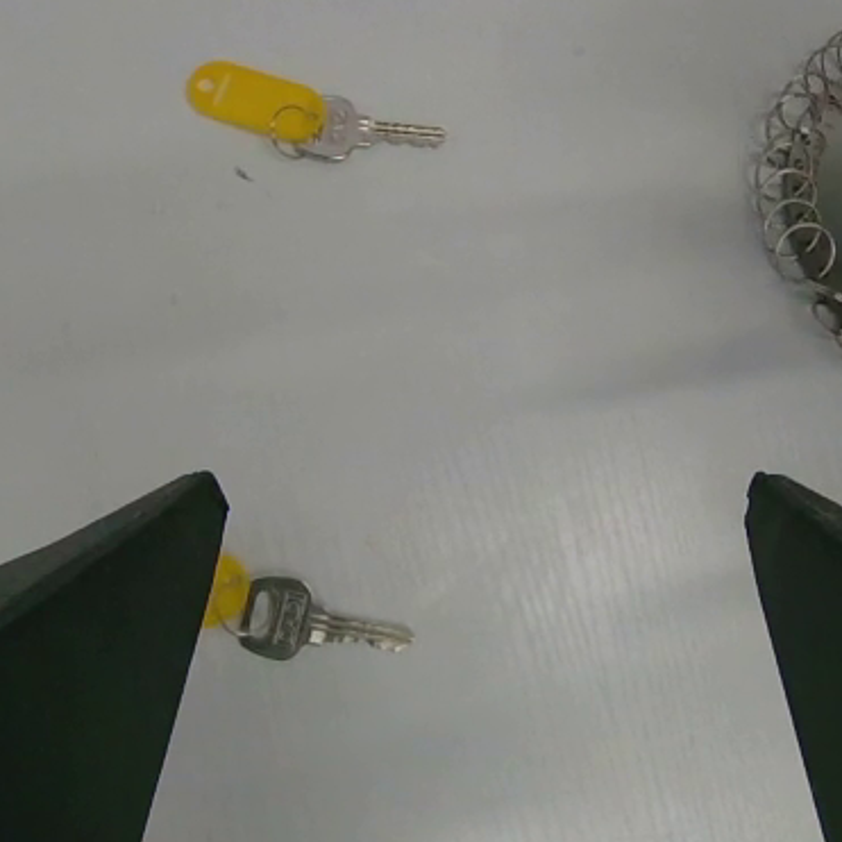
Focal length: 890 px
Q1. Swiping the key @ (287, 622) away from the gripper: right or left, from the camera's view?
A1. left

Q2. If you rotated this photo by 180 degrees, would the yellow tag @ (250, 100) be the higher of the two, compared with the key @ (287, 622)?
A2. no

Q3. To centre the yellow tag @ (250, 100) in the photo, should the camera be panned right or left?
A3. left

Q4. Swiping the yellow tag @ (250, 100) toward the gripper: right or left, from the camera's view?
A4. right

